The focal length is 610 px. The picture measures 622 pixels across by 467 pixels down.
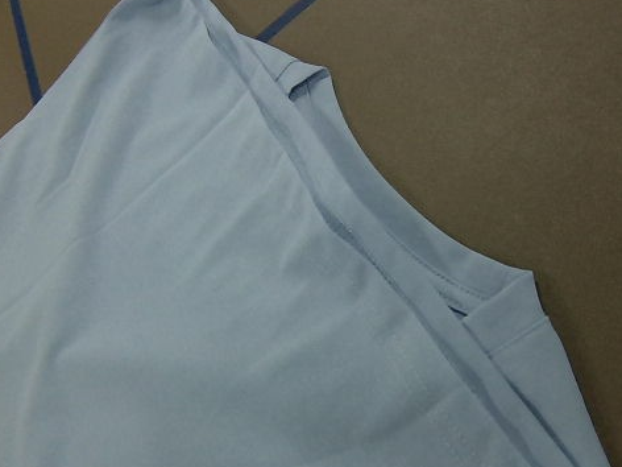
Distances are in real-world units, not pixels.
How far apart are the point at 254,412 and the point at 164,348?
2.67 inches

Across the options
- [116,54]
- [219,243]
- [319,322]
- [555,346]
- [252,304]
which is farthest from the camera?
[116,54]

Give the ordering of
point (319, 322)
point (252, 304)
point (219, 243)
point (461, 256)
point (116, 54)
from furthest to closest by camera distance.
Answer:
1. point (116, 54)
2. point (219, 243)
3. point (252, 304)
4. point (319, 322)
5. point (461, 256)

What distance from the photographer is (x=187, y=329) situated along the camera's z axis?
0.310 meters

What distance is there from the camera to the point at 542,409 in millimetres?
212

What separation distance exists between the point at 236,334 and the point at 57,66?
0.989 ft

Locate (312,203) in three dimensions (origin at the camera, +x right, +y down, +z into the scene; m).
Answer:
(0.001, -0.014, 0.296)

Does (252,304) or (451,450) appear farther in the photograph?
(252,304)

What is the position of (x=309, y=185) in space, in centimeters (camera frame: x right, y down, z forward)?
(-0.1, -2.4, 30.1)

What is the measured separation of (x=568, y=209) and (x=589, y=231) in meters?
0.012

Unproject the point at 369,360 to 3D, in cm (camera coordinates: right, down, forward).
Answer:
(2.4, 5.3, 25.2)

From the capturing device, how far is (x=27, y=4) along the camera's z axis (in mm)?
545

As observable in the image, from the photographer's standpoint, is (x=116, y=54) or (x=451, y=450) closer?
(x=451, y=450)

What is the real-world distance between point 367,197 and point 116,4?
0.295 meters

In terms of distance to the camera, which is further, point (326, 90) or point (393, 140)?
point (326, 90)

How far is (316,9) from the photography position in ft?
1.156

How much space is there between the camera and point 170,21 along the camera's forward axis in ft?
1.378

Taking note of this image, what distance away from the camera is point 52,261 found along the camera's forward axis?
38.6 centimetres

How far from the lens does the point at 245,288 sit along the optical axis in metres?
0.301

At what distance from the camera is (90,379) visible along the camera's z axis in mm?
331

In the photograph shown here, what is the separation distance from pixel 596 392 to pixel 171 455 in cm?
18.8

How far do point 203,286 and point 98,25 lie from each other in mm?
265

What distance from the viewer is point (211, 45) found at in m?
0.385
